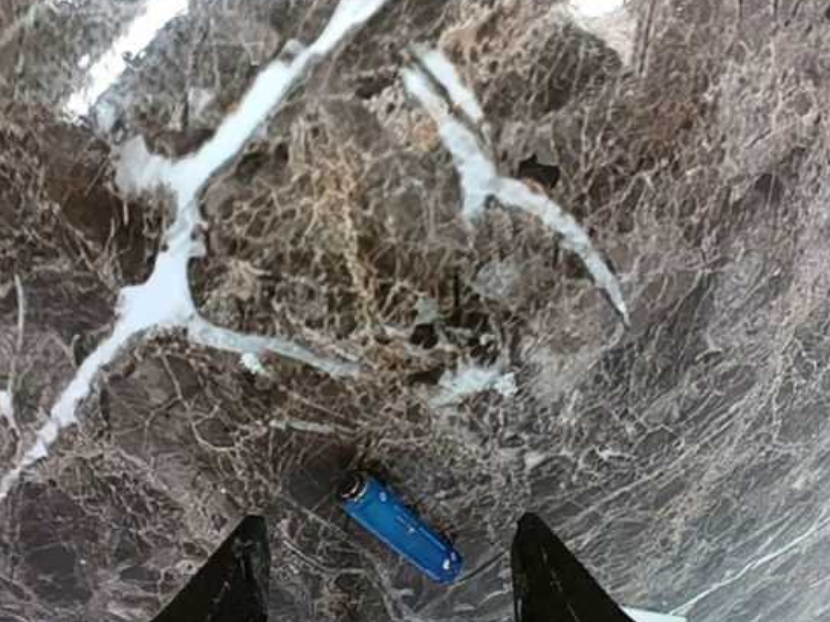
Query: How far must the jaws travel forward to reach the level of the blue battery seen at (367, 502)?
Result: About 1.4 cm along the axis.
